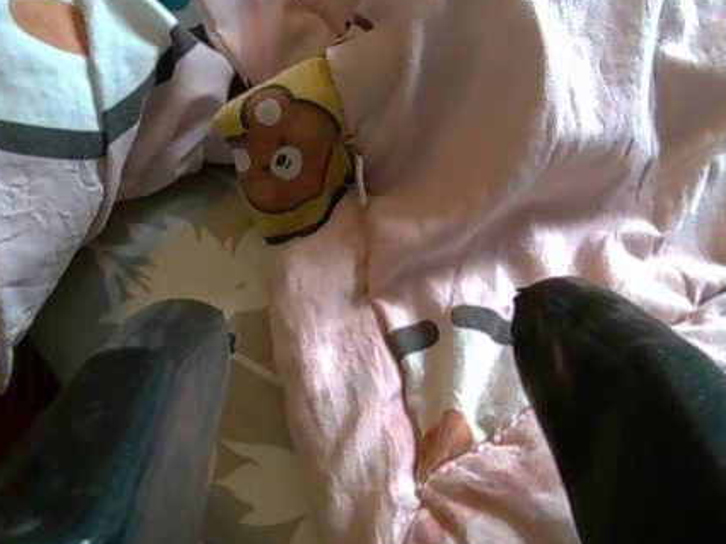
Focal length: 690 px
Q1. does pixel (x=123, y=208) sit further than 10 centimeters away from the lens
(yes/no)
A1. yes

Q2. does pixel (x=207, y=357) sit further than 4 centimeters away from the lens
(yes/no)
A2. yes

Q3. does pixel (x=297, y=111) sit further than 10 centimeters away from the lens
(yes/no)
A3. yes

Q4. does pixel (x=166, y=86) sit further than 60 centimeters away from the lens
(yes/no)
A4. no

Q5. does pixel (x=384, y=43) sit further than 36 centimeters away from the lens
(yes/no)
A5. no

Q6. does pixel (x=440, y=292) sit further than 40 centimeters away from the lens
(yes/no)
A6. no

